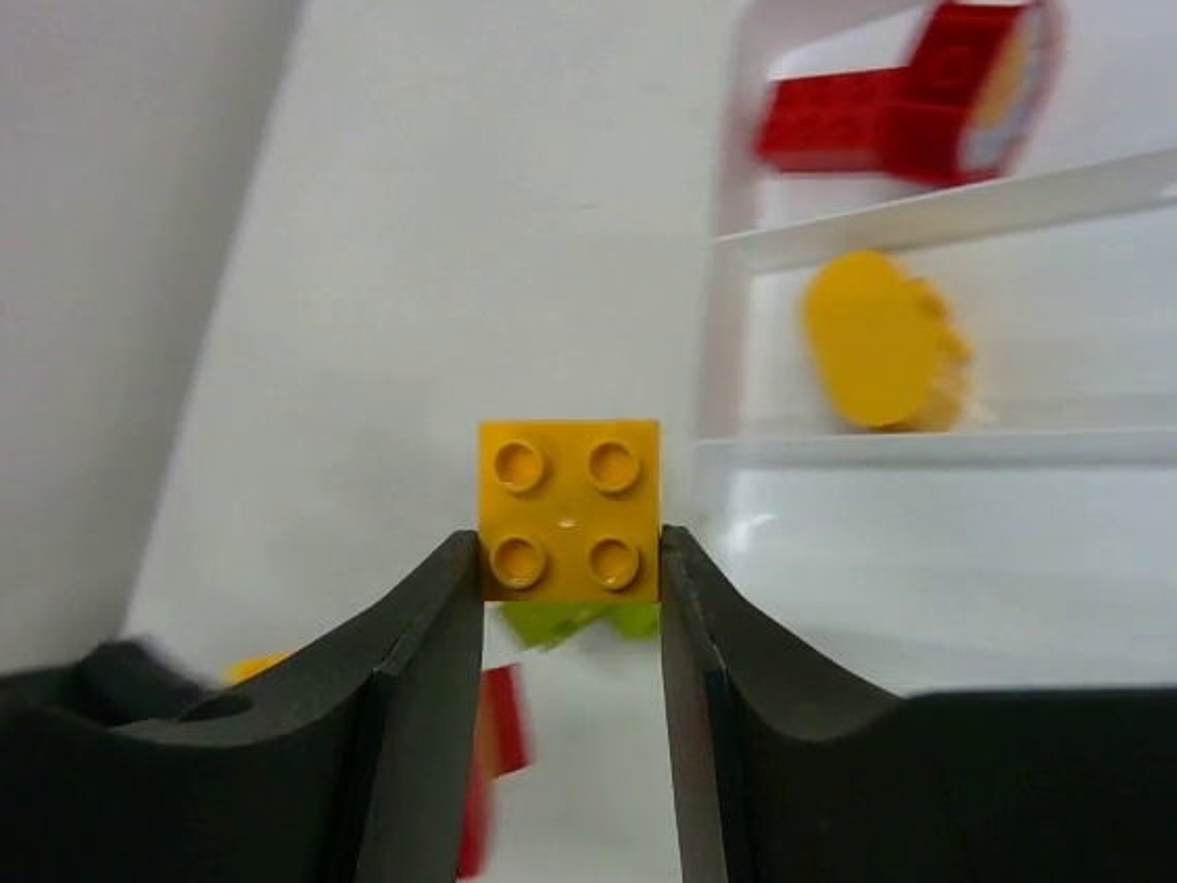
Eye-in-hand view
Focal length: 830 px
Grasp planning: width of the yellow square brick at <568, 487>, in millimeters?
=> 31mm.
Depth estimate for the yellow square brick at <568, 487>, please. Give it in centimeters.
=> 14.2cm.
